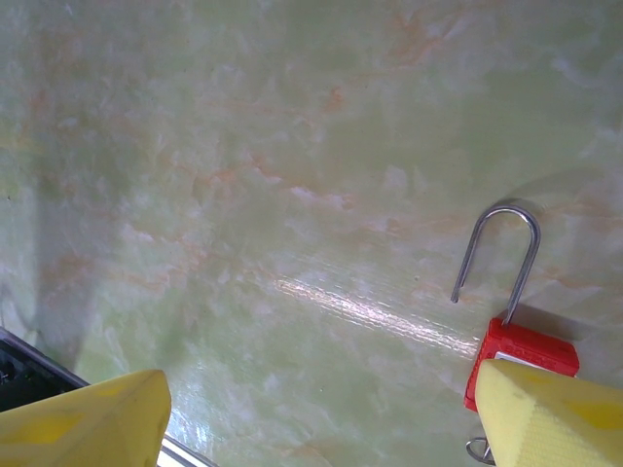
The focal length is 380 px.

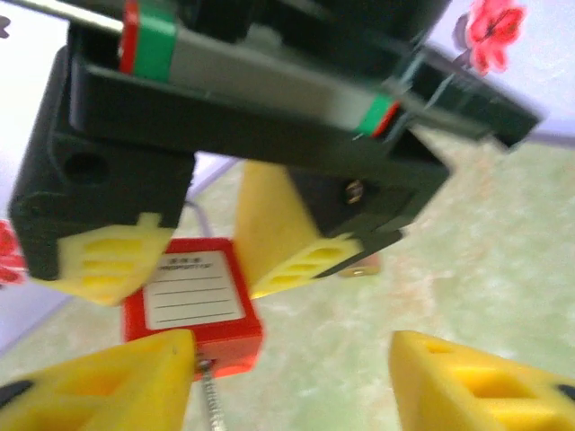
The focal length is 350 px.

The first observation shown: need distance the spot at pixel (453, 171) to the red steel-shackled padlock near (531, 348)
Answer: The distance is about 92 mm.
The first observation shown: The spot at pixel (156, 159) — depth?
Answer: Approximately 286 mm.
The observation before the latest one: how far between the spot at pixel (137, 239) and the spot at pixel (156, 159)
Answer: My estimate is 74 mm.
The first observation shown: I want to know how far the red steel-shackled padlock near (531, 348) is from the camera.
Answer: 175 mm from the camera.
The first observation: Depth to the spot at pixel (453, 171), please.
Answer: Roughly 192 mm.
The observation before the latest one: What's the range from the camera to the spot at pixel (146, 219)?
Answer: That's 305 mm.
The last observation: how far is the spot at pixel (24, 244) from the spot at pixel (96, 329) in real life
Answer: About 458 mm.
